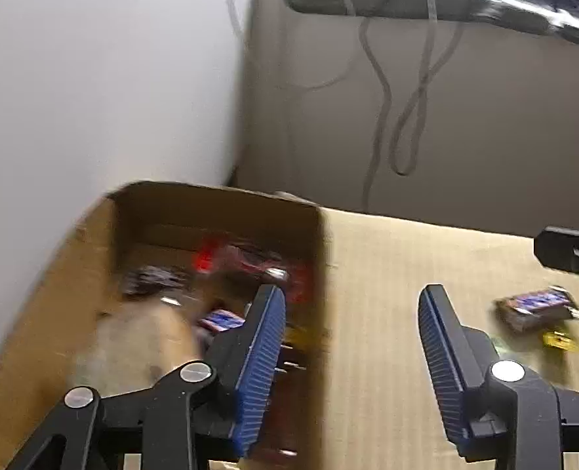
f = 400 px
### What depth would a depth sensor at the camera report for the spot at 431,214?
~71.8 cm

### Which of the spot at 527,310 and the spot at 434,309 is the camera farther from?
The spot at 527,310

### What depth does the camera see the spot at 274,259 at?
~27.9 cm

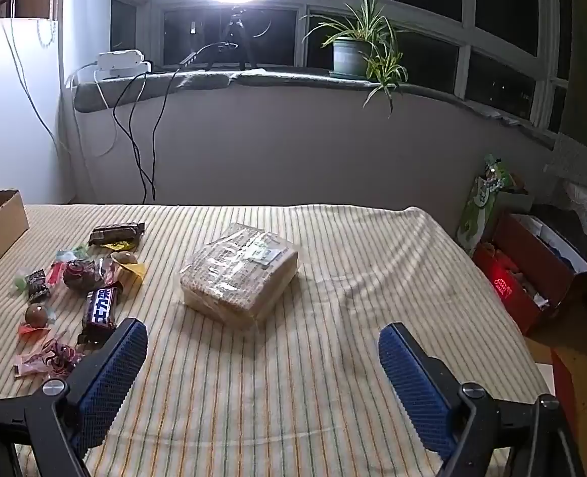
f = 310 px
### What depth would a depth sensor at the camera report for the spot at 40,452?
~3.7 cm

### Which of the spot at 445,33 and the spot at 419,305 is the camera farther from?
The spot at 445,33

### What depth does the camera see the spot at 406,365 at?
~9.0 cm

